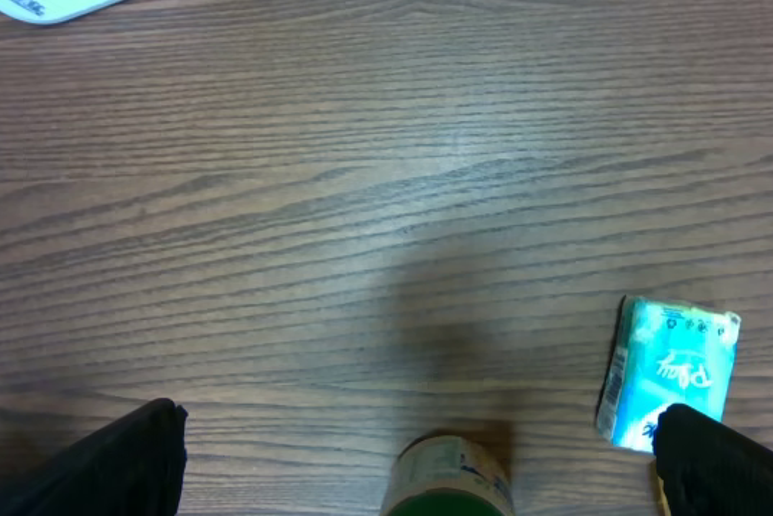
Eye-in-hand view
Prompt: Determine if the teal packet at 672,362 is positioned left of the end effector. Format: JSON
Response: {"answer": false}

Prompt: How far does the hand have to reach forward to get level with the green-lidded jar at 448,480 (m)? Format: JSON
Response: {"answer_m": 0.069}

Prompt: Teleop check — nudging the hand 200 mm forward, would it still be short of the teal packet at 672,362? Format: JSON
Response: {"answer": false}

